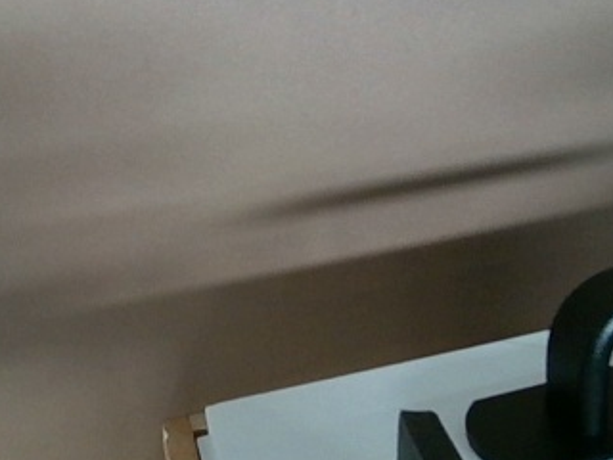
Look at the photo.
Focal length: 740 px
Relative to the camera, the point at (4,319) sits at a depth of 281 millimetres.
The camera depth at the point at (113,230) is 281 millimetres.
In this image, the depth of the point at (43,280) is roughly 280 millimetres.
The distance between the lens and the point at (508,104) is 313 millimetres.
The straight-line distance between the point at (539,6) and the point at (508,104) is 41 millimetres.
